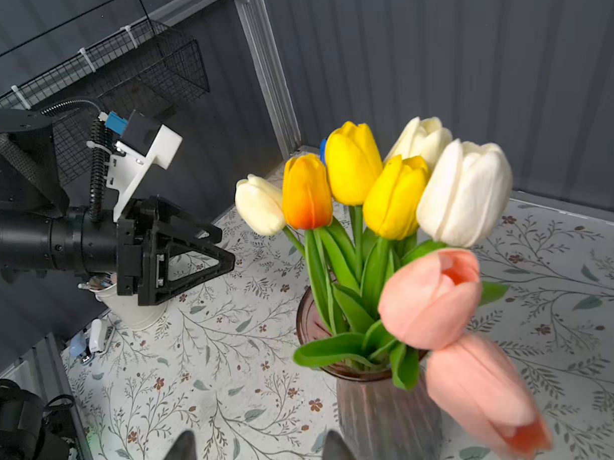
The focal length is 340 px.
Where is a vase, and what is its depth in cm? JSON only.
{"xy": [389, 419], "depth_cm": 27.5}
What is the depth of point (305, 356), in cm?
18.7
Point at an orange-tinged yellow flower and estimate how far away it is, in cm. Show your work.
Position in the image: (308, 208)
Edge pixels: (283, 195), (329, 188)
Span in the image = √((329 - 283)² + (195 - 188)²) = 47 px
Real span ≈ 2.9 cm
Distance from the camera = focal length × real span / span in the image = 340 × 2.9 / 47 = 21.0 cm
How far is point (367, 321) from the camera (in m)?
0.229
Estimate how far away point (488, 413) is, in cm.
12.6
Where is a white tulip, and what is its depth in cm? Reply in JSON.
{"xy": [462, 206], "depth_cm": 15.1}
